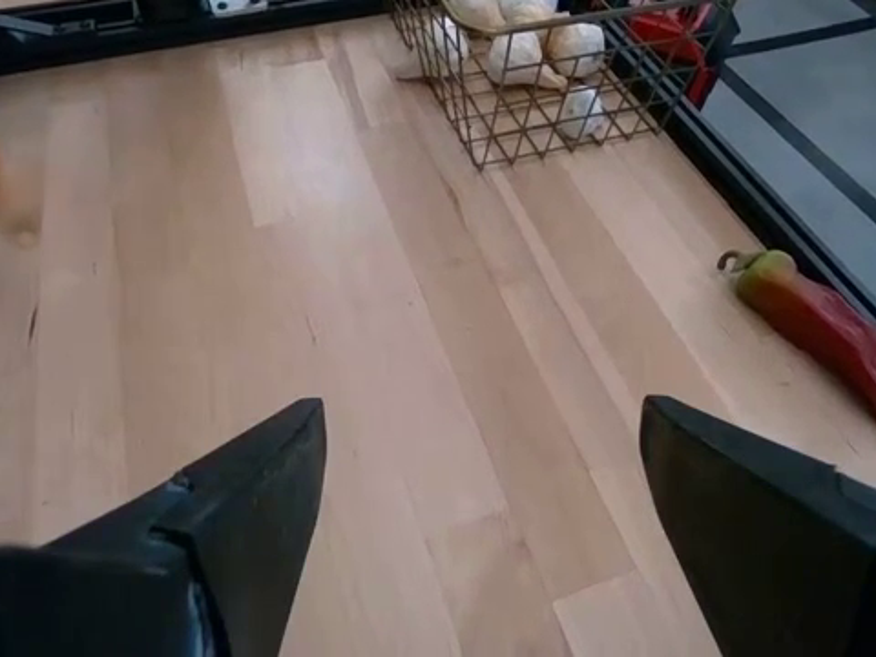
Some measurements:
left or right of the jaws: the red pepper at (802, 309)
right
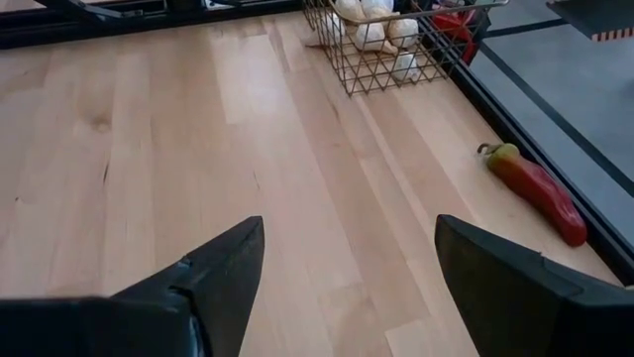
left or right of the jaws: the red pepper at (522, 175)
right
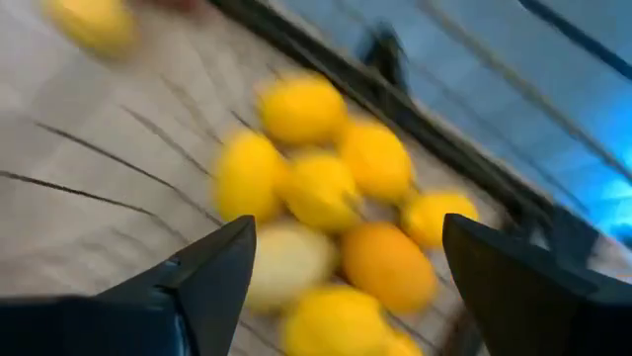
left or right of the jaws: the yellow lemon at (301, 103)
left
